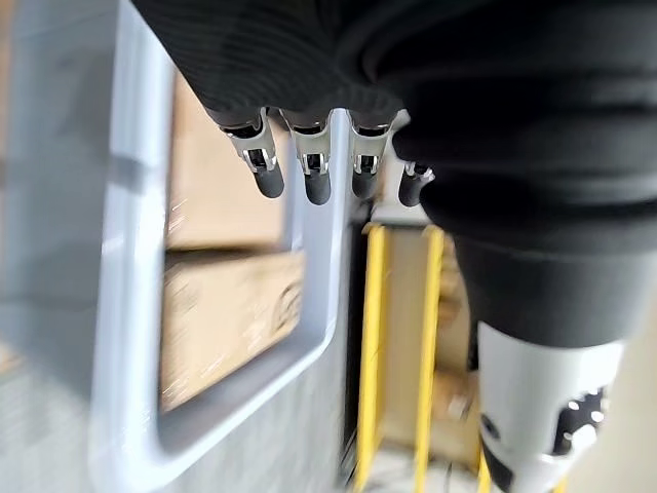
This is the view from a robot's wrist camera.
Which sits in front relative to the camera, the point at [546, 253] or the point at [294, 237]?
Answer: The point at [546, 253] is closest.
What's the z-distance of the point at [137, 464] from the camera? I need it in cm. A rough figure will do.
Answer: The depth is 23 centimeters.
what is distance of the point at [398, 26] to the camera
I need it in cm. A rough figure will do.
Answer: Roughly 5 centimeters from the viewpoint.
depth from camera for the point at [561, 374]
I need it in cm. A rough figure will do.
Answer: That's 6 centimeters.
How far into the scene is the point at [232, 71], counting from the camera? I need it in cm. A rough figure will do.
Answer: Estimated at 8 centimeters.
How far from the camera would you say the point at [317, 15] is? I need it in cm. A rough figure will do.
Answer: I'd say 6 centimeters.
